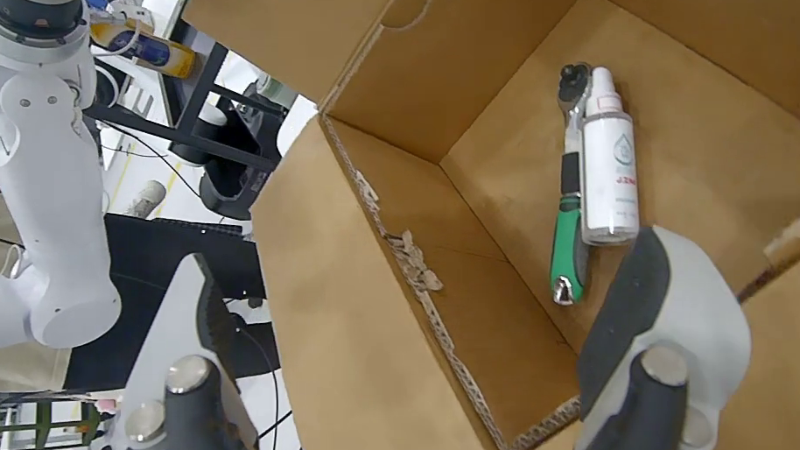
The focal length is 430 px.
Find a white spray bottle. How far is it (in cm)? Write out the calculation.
Pixel: (610, 164)
Edge pixels: (581, 156), (634, 155)
Apparent size = sqrt((634 - 581)^2 + (156 - 155)^2) = 53 px
True size: about 3.8 cm
Depth = focal length * true size / apparent size = 430 * 3.8 / 53 = 30.8 cm
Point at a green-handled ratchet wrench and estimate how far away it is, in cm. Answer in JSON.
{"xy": [569, 206], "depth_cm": 34.4}
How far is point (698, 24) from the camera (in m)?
0.280
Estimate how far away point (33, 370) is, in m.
0.725
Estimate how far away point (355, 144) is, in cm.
37.4
